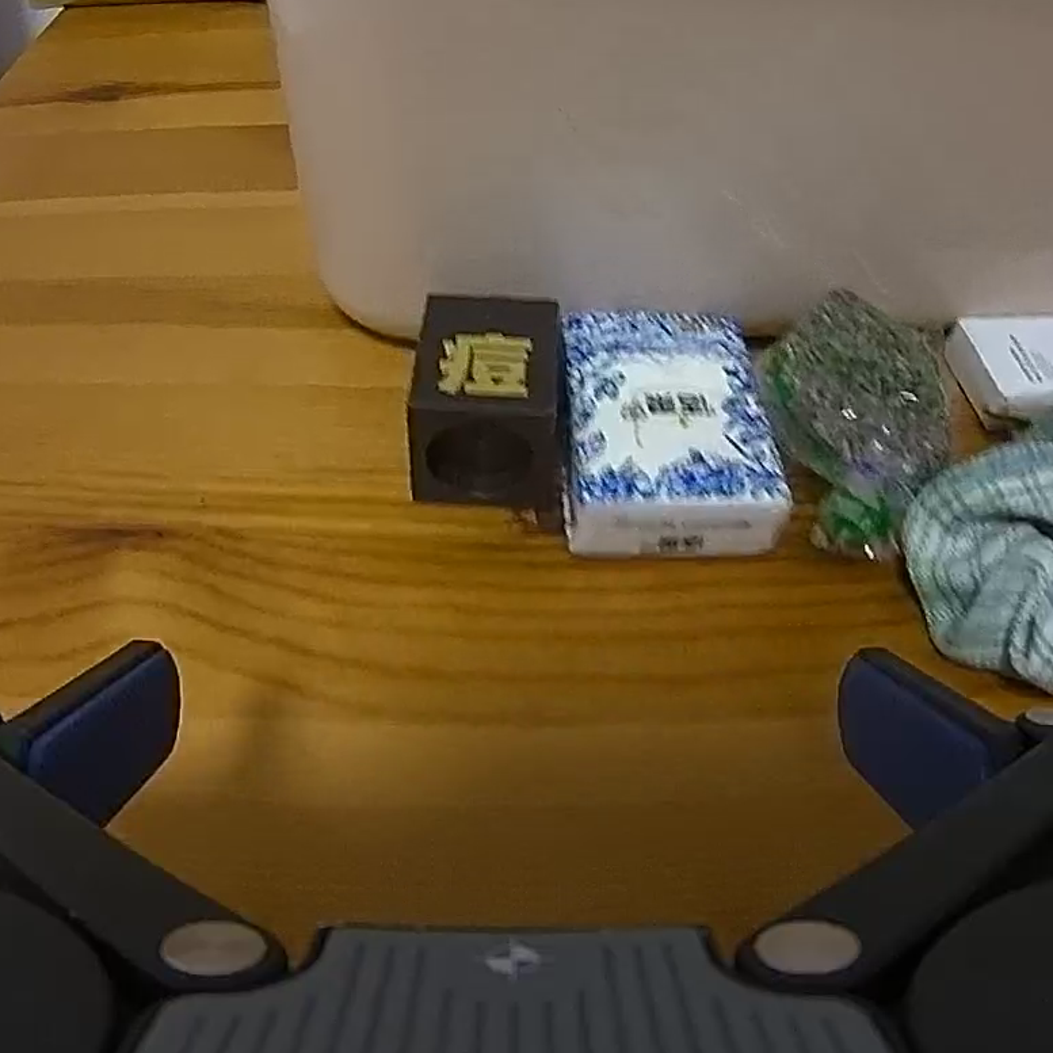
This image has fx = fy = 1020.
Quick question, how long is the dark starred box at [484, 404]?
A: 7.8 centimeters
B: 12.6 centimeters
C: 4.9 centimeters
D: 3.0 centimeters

C

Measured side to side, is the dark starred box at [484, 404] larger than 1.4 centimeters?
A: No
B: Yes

B

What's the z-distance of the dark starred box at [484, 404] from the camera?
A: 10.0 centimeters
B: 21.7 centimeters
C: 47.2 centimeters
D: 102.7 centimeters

B

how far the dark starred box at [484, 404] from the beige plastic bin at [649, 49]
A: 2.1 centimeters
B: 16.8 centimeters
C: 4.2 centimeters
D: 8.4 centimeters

D

